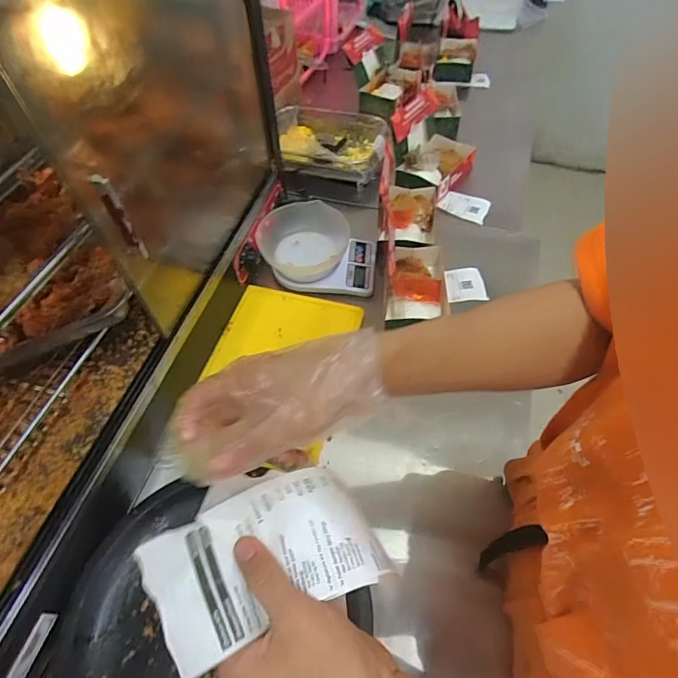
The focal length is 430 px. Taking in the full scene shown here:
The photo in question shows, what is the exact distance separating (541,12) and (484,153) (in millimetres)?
632

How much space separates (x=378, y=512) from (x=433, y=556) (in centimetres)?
12.3

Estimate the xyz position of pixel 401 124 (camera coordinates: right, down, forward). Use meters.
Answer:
(0.131, -0.447, 0.891)

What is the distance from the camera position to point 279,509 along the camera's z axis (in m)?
0.27

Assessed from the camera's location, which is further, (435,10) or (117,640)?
(435,10)

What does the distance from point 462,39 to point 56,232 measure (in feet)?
4.32

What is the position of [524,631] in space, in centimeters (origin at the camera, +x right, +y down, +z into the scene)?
(18.5, 29.1, 42.3)

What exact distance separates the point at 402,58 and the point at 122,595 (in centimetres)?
142.3

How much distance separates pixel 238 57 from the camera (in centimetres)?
73.3

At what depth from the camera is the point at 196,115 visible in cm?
83.5

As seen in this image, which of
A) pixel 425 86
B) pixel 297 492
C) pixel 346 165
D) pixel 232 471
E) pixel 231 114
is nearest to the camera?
pixel 232 471

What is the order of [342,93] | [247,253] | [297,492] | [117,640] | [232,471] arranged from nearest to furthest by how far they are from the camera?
[232,471], [297,492], [117,640], [247,253], [342,93]

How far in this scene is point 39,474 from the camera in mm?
505

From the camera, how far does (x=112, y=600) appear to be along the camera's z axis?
516mm

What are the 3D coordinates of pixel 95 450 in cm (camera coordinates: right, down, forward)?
(-29.7, 13.6, 52.1)

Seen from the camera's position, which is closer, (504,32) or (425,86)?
(425,86)

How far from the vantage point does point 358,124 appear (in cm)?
106.6

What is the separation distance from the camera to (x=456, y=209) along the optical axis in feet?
3.05

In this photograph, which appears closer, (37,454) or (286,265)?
(37,454)

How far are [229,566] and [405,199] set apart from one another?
81.3cm

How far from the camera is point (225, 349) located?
73.9 cm

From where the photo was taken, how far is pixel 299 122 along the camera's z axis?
108.6 cm

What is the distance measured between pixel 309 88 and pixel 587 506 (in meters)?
1.28
